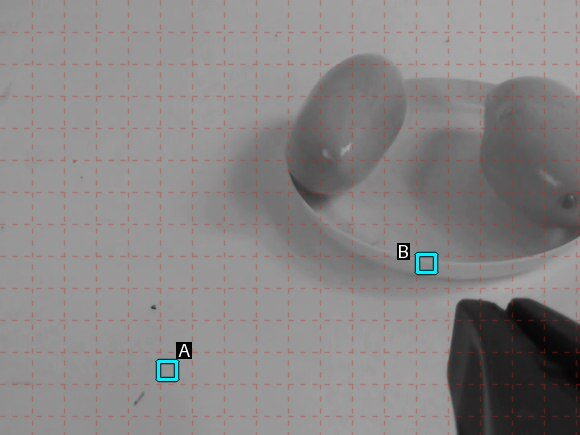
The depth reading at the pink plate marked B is 264 mm.
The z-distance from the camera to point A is 252 mm.
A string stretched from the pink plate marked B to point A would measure 132 mm.
